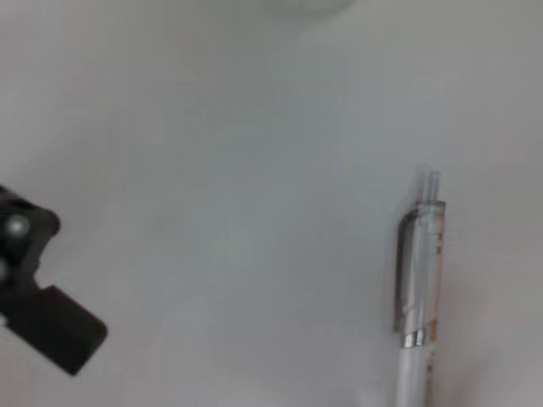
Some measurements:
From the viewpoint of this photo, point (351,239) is 192 mm away.
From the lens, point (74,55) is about 206 mm away.
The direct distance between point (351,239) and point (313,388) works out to 56 mm.
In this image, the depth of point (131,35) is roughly 205 mm.
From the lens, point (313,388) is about 188 mm away.
